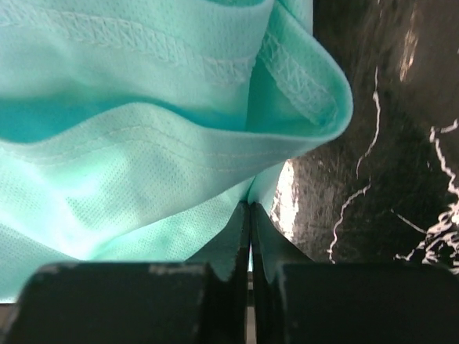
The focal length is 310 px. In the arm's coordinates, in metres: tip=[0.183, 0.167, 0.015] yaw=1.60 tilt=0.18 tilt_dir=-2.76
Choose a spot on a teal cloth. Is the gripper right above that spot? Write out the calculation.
Teal cloth: at (160, 98)
Where the gripper would land: (251, 195)
Error right in the picture ~ -0.031 m
Error up in the picture ~ 0.060 m
Picture right, in the arm's axes = (cos(yaw), sin(yaw)) = (cos(1.60), sin(1.60)) = (-0.029, 1.000)
Picture up, in the arm's axes = (-sin(yaw), cos(yaw)) = (-1.000, -0.029)
Move = error right * picture right + error up * picture up = -0.031 * (-0.029, 1.000) + 0.060 * (-1.000, -0.029) = (-0.059, -0.033) m
Target = tip + move = (0.183, 0.167) + (-0.059, -0.033) = (0.124, 0.134) m
Length of the move = sqrt((-0.059)**2 + (-0.033)**2) = 0.068 m
Lined up (within 0.02 m)? 0.068 >= 0.02, so no
